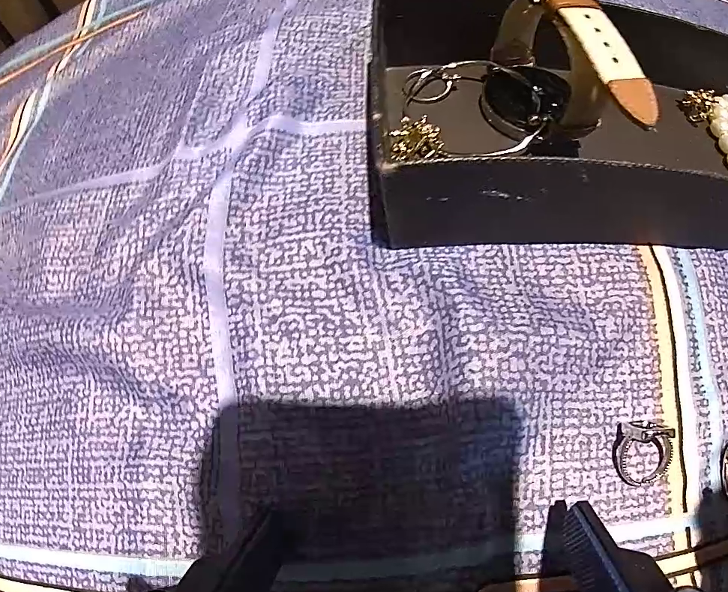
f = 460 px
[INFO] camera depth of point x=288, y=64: 18 cm.
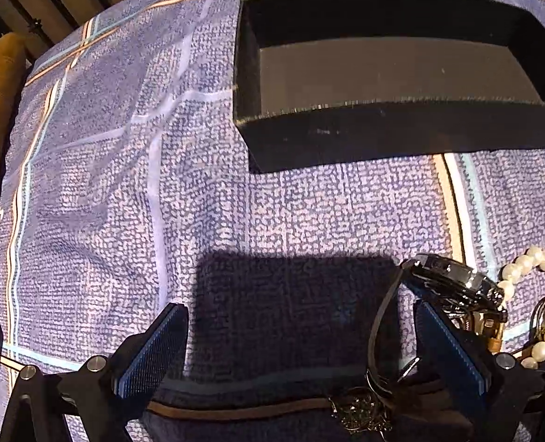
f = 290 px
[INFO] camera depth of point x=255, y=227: 13 cm.
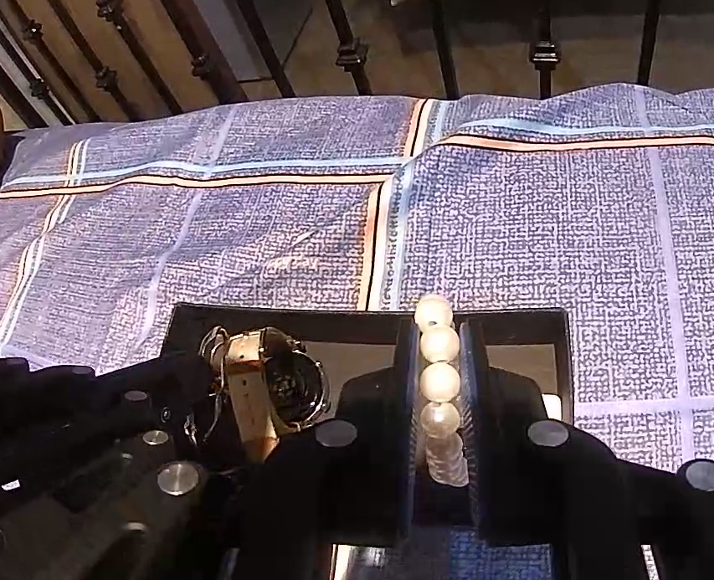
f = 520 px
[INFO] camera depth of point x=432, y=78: 103 cm.
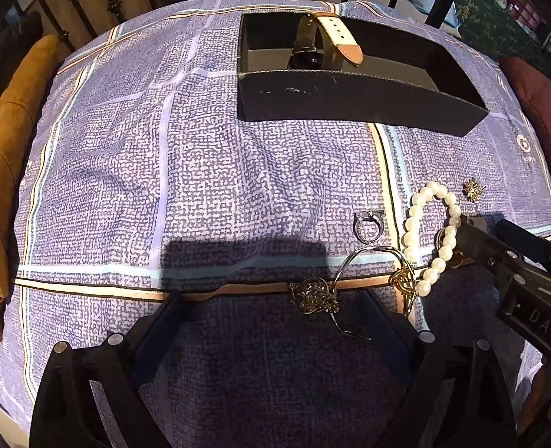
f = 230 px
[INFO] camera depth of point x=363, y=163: 14 cm.
